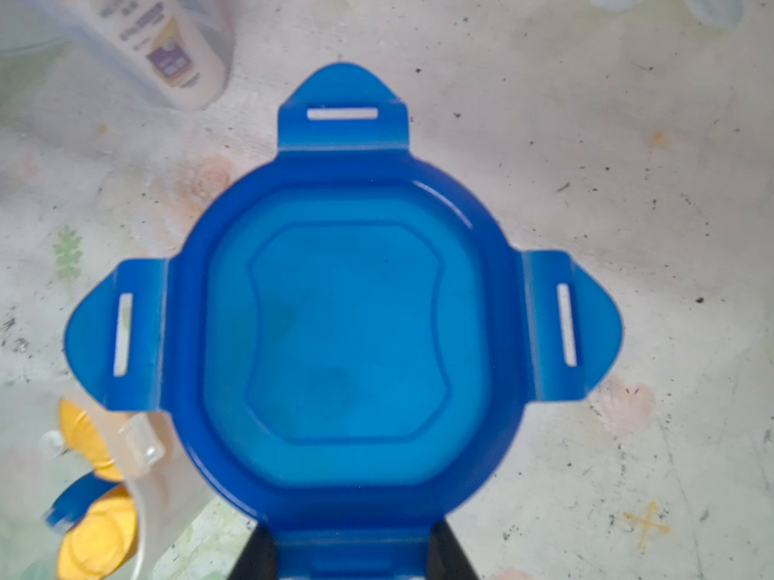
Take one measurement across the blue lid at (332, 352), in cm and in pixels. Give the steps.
Actual span ≈ 8.5 cm
Opposite edges: (210, 481), (477, 201)
Apparent span = √((477 − 210)² + (481 − 201)²) = 387 px
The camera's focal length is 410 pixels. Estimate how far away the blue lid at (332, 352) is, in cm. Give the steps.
Distance from the camera = focal length × actual span / apparent span = 410 × 8.5 / 387 = 9.0 cm
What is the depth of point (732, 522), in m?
0.242
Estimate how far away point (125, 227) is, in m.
0.284
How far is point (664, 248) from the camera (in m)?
0.248
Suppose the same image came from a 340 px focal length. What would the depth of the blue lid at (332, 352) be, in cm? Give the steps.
Distance from the camera = focal length × actual span / apparent span = 340 × 8.5 / 387 = 7.5 cm
